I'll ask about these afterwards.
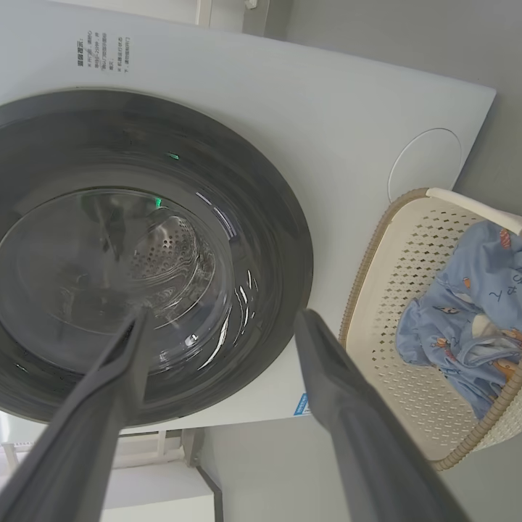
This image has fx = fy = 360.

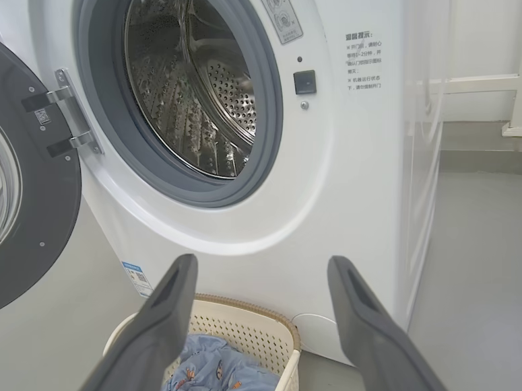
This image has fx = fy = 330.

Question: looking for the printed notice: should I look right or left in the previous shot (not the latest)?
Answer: left

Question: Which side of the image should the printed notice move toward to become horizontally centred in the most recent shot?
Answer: left

